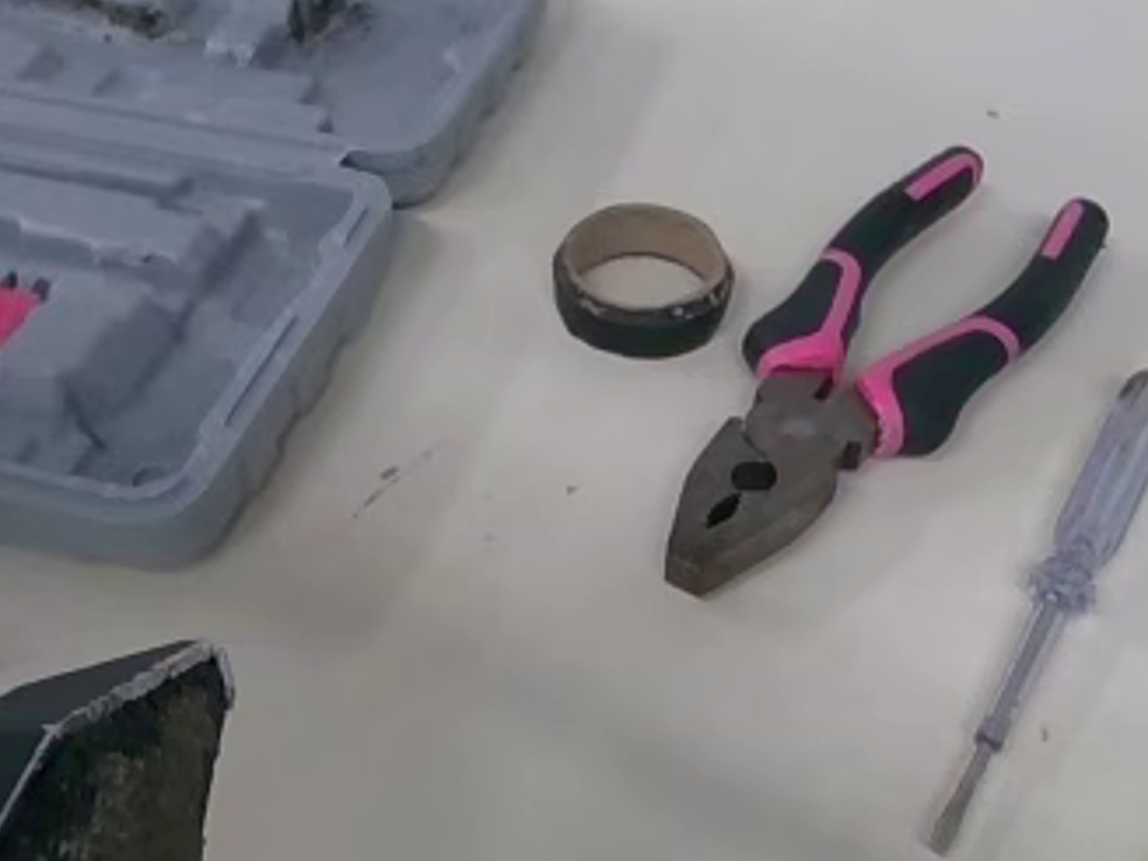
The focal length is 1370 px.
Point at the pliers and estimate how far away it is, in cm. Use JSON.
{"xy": [764, 477], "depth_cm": 28.1}
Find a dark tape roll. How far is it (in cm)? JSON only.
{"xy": [624, 232], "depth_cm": 33.9}
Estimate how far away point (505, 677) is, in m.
0.257
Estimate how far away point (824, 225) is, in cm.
35.0
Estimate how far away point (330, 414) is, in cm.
30.0
